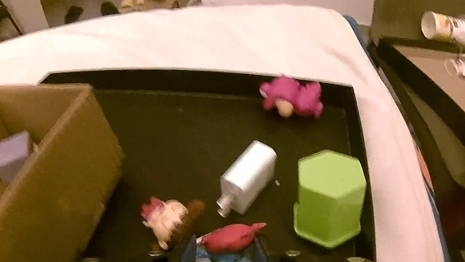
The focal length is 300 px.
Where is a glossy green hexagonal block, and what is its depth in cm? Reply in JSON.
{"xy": [329, 198], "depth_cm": 17.5}
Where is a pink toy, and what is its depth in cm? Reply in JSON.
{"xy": [291, 96], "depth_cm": 27.9}
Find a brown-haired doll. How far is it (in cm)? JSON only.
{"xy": [168, 219], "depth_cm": 19.9}
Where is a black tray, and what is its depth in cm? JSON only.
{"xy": [176, 128], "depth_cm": 30.0}
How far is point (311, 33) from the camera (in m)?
0.41
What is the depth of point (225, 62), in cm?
37.7
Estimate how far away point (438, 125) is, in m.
0.31
